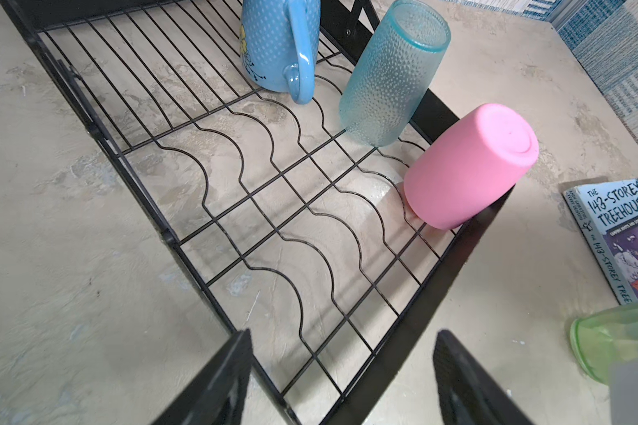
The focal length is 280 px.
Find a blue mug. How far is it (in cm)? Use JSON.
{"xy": [279, 29], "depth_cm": 24.7}
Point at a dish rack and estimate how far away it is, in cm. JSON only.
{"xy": [293, 233], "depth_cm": 25.1}
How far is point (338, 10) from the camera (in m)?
0.34
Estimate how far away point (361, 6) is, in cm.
30.4
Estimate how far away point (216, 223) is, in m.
0.23
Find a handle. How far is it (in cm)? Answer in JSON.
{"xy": [298, 74], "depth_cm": 26.5}
